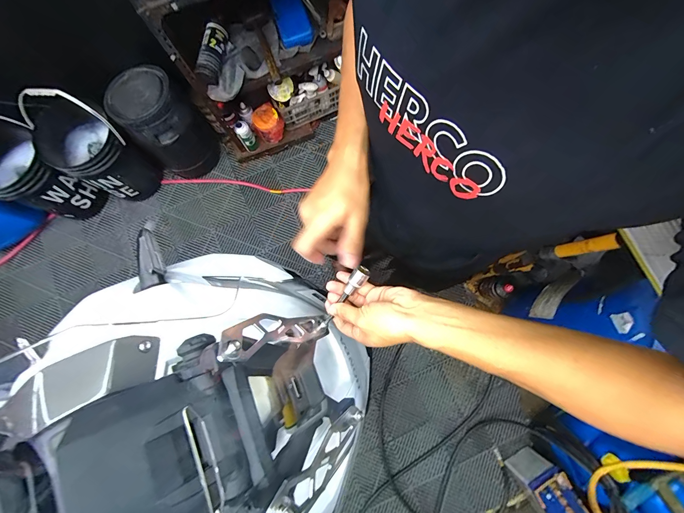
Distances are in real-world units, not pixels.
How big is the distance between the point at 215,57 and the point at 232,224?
26.58 inches

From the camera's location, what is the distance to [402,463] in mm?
1216

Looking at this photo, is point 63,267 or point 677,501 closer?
point 677,501

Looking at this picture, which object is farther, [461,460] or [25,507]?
[461,460]

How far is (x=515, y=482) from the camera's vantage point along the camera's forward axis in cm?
119.4

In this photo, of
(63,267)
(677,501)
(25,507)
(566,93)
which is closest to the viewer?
(566,93)

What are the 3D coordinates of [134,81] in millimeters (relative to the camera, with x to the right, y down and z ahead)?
(-790, -666, 1120)

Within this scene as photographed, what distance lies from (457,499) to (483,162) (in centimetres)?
148.3

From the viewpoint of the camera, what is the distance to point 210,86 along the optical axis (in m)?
1.069

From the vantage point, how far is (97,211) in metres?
1.444

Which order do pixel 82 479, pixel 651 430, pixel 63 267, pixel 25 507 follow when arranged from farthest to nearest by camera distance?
pixel 63 267 → pixel 25 507 → pixel 82 479 → pixel 651 430

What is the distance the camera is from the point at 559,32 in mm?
134

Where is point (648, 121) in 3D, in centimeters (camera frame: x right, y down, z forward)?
(13.6, -6.0, 13.0)

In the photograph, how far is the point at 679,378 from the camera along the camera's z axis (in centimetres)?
21.5

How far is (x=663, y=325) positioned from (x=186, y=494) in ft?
1.349

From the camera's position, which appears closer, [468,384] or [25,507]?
[25,507]

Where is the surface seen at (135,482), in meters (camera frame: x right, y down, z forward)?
(-0.187, 0.204, 0.266)

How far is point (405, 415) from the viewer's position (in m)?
1.263

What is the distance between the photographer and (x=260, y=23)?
111.3cm

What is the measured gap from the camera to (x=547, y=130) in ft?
0.528

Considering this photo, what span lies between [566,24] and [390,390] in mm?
1346

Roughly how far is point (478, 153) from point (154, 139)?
4.340 ft

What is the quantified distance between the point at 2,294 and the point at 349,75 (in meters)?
1.981
